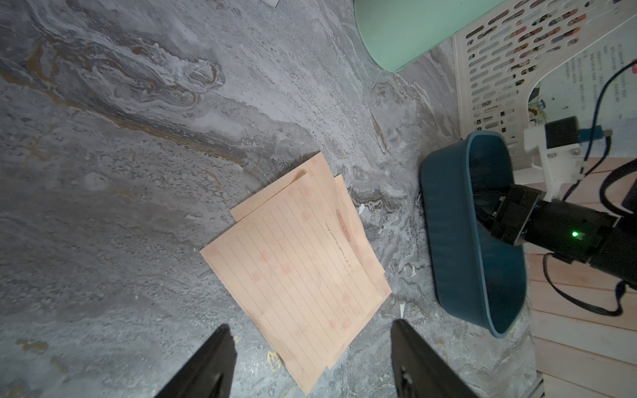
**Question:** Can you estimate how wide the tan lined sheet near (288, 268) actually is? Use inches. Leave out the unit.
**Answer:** 4.2

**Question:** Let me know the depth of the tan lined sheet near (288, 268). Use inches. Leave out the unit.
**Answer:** 7.4

